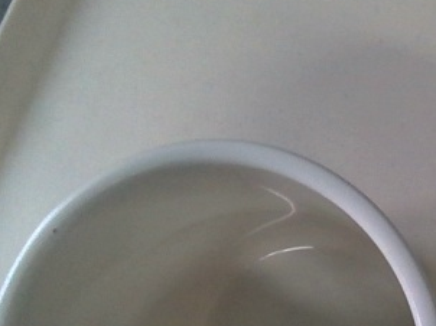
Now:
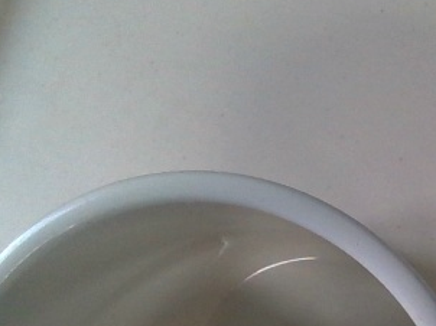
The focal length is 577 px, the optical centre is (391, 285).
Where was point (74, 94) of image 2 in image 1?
[113, 101]
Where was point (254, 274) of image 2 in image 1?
[261, 261]
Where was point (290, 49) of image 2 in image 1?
[303, 69]
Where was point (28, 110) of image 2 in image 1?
[72, 114]
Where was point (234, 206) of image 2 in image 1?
[250, 172]
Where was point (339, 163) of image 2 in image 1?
[340, 167]
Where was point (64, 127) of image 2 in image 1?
[102, 129]
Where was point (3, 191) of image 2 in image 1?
[45, 182]
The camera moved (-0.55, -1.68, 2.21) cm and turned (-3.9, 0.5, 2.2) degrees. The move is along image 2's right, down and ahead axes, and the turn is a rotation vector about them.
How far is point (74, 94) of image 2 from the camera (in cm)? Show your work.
In image 1: (113, 101)
Lens distortion: small
Without the rotation = (113, 101) rotated by (3.9, -0.5, -2.2) degrees = (92, 67)
Parallax in y = 67 - 94 = -27 px
Pixels from centre = 67 - 285 = -218 px
Depth = (focal length * move down - pixels from centre * move ahead) / parallax = (577 * (-1.68) - (-218) * 2.21) / (-27) = (-969.36 - (-481.78)) / (-27) = -487.58 / (-27) = 18.1 cm
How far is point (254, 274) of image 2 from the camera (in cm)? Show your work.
In image 1: (261, 261)
Lens distortion: small
Without the rotation = (261, 261) rotated by (3.9, -0.5, -2.2) degrees = (253, 227)
Parallax in y = 227 - 274 = -47 px
Pixels from centre = 227 - 285 = -58 px
Depth = (focal length * move down - pixels from centre * move ahead) / parallax = (577 * (-1.68) - (-58) * 2.21) / (-47) = (-969.36 - (-128.18)) / (-47) = -841.18 / (-47) = 17.9 cm
